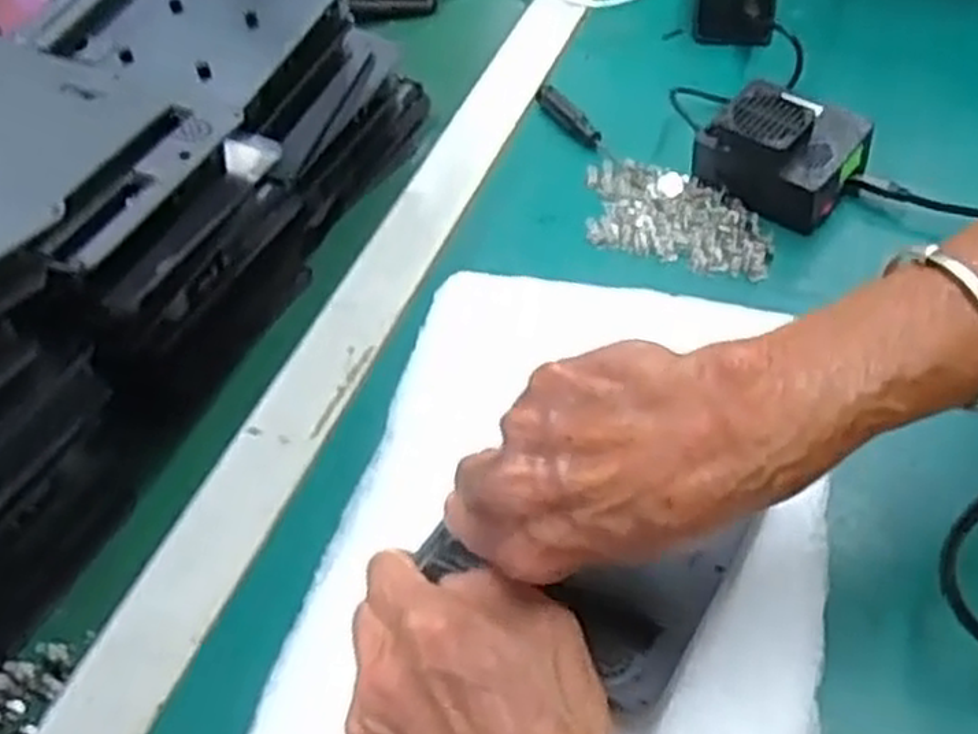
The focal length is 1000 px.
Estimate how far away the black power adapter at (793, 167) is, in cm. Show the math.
Endpoints: (696, 131), (838, 203)
Physical size: about 8.8 cm
Apparent size = sqrt((838 - 696)^2 + (203 - 131)^2) = 159 px
Depth = focal length * physical size / apparent size = 1000 * 8.8 / 159 = 55.3 cm
